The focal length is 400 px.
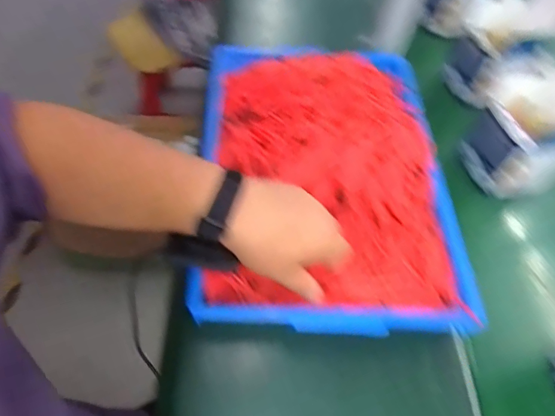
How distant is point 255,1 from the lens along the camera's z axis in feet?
3.783

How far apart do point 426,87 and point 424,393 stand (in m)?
0.487

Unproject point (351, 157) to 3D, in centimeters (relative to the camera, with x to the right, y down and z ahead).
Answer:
(8.6, -5.9, 47.4)

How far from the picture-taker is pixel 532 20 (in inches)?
28.56

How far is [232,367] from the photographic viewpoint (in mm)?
447

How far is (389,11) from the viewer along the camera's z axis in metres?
0.634

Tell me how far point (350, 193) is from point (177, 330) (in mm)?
245

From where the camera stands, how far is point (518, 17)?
0.735 meters

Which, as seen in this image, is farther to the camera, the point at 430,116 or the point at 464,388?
the point at 430,116

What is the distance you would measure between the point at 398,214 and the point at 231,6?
94.4 centimetres

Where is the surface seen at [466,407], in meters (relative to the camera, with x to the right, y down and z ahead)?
(0.184, 0.196, 0.405)

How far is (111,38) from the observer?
4.129ft

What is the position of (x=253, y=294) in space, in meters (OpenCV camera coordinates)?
(-0.025, 0.090, 0.412)

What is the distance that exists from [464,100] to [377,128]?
0.235 m

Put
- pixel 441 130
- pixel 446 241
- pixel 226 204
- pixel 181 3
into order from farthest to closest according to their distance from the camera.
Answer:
pixel 181 3 > pixel 441 130 > pixel 446 241 > pixel 226 204

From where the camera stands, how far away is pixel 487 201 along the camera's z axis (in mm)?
612

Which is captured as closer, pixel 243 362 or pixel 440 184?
pixel 243 362

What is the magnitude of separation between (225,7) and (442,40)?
646 mm

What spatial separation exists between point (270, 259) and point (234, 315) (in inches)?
3.29

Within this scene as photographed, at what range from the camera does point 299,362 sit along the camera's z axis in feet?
1.472

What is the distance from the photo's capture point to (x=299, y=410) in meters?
0.444

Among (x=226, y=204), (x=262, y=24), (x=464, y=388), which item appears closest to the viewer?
(x=226, y=204)

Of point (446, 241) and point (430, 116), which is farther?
point (430, 116)
